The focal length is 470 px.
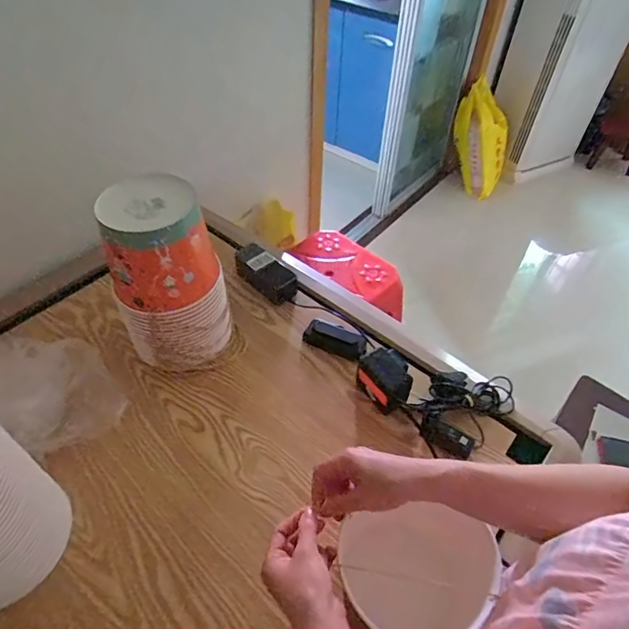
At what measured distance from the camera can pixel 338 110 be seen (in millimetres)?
2262

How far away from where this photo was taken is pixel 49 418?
0.653 metres

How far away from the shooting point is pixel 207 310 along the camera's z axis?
0.693 metres

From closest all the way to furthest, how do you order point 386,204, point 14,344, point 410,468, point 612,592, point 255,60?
point 612,592 → point 410,468 → point 14,344 → point 255,60 → point 386,204

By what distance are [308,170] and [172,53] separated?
0.465 metres

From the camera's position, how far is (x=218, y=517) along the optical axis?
0.593 metres

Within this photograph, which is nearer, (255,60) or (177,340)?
(177,340)

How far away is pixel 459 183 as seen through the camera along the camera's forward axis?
7.045 ft

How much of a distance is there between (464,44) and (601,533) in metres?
1.915

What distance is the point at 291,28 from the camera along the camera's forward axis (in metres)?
1.126

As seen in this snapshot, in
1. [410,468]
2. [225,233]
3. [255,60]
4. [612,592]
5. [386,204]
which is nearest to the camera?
[612,592]

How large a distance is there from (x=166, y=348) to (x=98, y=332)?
0.179 metres

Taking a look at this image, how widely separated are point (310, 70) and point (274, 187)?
0.324m

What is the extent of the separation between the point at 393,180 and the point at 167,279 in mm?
1641

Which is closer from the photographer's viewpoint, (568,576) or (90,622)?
(568,576)

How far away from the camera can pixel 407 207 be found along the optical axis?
2230 millimetres

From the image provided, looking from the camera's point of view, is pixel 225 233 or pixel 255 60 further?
pixel 255 60

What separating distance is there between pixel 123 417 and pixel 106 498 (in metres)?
0.111

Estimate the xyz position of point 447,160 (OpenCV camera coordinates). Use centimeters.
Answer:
(58.6, -67.6, 204.8)

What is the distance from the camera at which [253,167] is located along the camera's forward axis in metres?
1.318

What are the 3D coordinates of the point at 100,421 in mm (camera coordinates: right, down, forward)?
(-304, 152, 662)

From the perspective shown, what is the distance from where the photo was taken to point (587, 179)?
233.3 cm

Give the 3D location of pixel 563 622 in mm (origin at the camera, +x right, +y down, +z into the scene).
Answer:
(157, 194, 294)
